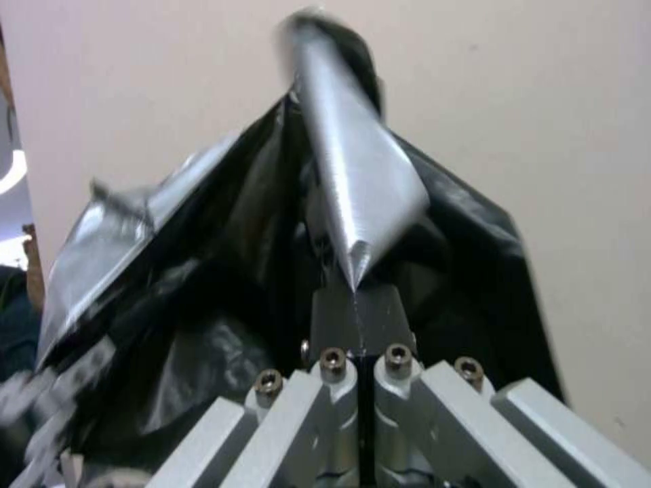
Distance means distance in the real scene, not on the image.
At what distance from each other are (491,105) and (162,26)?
441mm

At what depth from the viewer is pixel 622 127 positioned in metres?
0.28

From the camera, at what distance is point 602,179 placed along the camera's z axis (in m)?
0.29

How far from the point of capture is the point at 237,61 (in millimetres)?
424

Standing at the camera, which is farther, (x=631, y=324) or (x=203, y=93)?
(x=203, y=93)

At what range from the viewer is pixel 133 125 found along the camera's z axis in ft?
1.62

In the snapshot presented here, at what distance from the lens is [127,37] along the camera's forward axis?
49.3cm

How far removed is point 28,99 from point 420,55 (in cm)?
67.3

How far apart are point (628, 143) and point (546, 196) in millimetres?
68

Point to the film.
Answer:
(352,183)

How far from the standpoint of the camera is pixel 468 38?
0.33m

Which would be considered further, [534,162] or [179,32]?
[179,32]

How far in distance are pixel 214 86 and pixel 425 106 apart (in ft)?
0.90

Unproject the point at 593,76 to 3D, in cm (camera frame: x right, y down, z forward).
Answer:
(23.8, -11.4, 29.0)

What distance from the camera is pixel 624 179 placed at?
286 mm

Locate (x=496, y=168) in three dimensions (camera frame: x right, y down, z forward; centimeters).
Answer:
(16.8, -5.8, 32.2)

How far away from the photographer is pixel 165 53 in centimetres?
46.6
